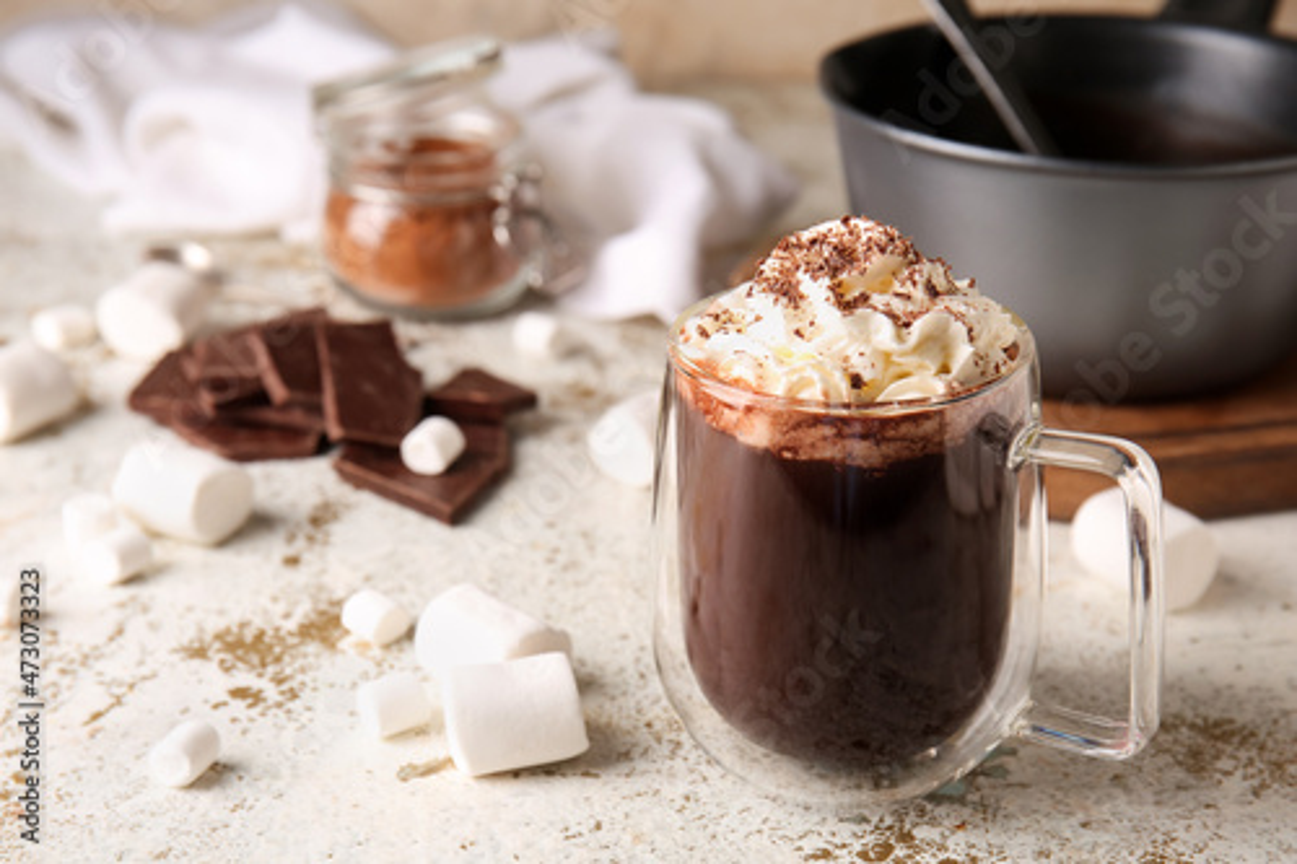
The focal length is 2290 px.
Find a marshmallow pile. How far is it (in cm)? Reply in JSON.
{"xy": [478, 681], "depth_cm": 56.4}
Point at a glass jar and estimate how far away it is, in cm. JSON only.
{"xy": [429, 188], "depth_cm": 78.0}
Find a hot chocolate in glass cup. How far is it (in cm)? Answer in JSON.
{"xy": [872, 525], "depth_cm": 52.4}
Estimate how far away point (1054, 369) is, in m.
0.678
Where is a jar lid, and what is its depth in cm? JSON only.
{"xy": [408, 76], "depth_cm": 79.6}
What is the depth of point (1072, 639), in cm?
61.5
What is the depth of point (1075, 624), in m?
0.623
